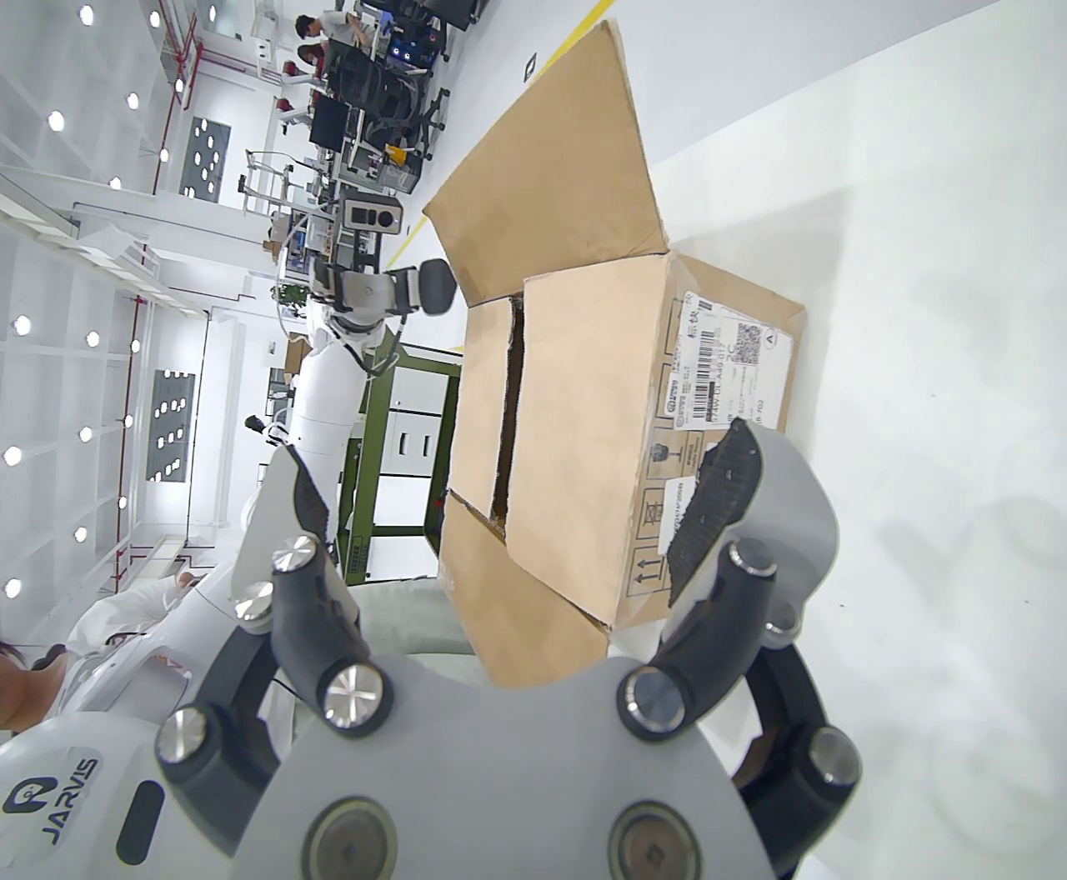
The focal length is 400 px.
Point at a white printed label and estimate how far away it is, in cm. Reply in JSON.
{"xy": [734, 357], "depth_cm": 25.5}
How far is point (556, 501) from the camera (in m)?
0.302
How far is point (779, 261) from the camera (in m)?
0.320
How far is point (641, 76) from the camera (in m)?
1.385
